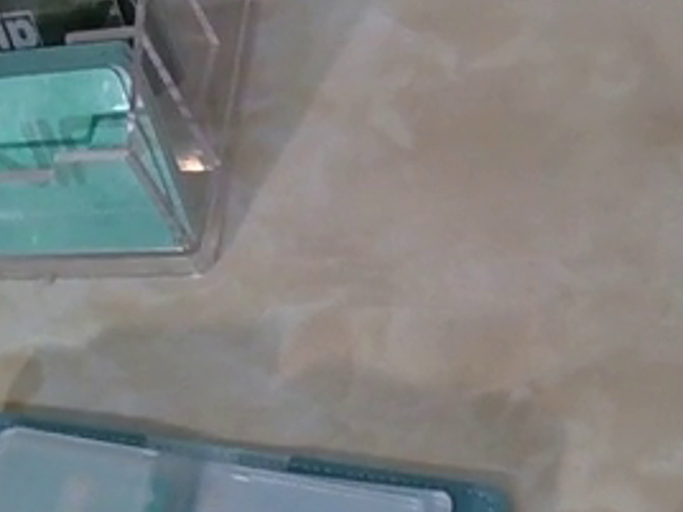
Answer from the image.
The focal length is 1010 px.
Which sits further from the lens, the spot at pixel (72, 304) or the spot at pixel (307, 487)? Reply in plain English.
Given the spot at pixel (307, 487) and the spot at pixel (72, 304), the farther one from the lens is the spot at pixel (72, 304).
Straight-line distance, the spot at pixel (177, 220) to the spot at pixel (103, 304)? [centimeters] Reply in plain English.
distance from the spot at pixel (177, 220) to the spot at pixel (103, 304) is roughly 3.8 cm
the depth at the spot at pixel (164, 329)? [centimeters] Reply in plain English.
The depth of the spot at pixel (164, 329) is 29.4 cm.
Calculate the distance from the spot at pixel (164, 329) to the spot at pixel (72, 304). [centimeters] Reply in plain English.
A straight line from the spot at pixel (164, 329) to the spot at pixel (72, 304) would be 3.4 cm long.
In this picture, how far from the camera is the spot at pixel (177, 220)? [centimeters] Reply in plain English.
The camera is separated from the spot at pixel (177, 220) by 28.8 cm.
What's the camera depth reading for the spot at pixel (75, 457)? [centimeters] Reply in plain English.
The distance between the lens and the spot at pixel (75, 457) is 27.8 cm.
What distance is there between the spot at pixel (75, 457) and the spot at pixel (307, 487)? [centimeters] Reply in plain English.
The distance from the spot at pixel (75, 457) to the spot at pixel (307, 487) is 6.8 cm.
